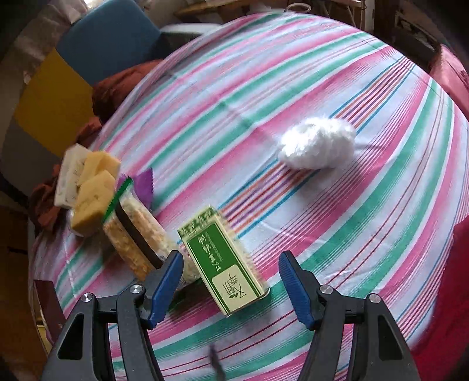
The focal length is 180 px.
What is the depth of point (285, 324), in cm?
11.0
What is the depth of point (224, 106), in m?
0.187
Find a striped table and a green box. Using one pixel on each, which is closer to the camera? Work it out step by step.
Striped table: at (293, 87), depth ≈ 16.7 cm
Green box: at (224, 260), depth ≈ 11.0 cm
Comparison: 11.0 < 16.7
Closer: green box
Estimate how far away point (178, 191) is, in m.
0.174
